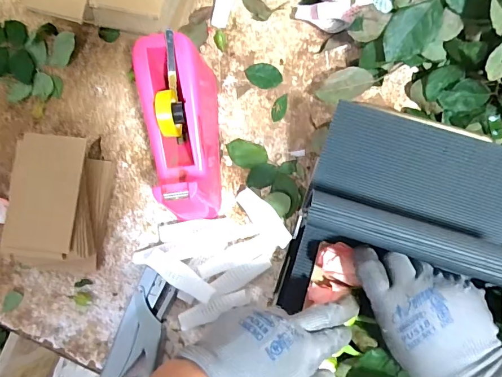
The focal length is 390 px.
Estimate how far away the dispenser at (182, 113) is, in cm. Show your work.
Endpoints: (167, 29), (197, 219)
Actual size ≈ 22.6 cm
Apparent size = sqrt((197 - 167)^2 + (219 - 29)^2) = 192 px
Distance = focal length * actual size / apparent size = 390 * 22.6 / 192 = 45.9 cm
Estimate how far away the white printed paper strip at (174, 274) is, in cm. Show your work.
Endpoints: (140, 251), (213, 295)
Actual size ≈ 10.4 cm
Apparent size = sqrt((213 - 140)^2 + (295 - 251)^2) = 85 px
Distance = focal length * actual size / apparent size = 390 * 10.4 / 85 = 47.7 cm
